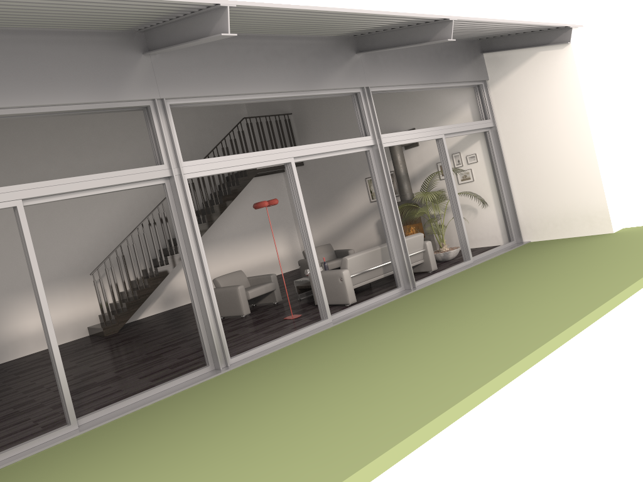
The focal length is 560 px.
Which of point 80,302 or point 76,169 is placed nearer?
point 80,302

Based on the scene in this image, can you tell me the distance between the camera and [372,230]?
13.3 metres

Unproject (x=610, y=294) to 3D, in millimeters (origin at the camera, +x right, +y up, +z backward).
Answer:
(2876, -748, -5534)

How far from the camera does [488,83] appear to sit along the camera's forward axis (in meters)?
10.2

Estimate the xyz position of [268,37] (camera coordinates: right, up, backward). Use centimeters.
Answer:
(-68, 233, -713)

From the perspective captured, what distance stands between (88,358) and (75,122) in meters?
6.43

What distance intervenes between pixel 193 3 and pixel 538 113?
692 cm

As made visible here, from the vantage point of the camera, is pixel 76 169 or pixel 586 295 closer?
pixel 586 295

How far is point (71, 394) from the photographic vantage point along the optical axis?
22.1 ft

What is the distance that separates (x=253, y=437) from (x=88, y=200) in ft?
31.1

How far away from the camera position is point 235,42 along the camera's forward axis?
6800 millimetres

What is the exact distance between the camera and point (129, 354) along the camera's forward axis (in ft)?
27.7

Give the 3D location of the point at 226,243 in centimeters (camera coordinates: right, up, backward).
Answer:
(-240, -62, -1406)

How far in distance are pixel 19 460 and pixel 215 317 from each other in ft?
7.31

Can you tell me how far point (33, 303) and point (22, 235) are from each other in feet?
22.5

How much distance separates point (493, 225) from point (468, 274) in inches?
104

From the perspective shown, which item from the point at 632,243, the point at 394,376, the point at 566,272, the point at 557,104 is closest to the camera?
the point at 394,376

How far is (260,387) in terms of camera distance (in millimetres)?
5203

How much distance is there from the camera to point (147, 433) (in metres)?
4.67

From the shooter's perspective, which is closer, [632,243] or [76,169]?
[632,243]

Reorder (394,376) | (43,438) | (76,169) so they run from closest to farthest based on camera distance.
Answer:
(394,376)
(43,438)
(76,169)

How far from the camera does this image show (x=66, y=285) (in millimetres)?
11583

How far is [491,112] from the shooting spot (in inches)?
401
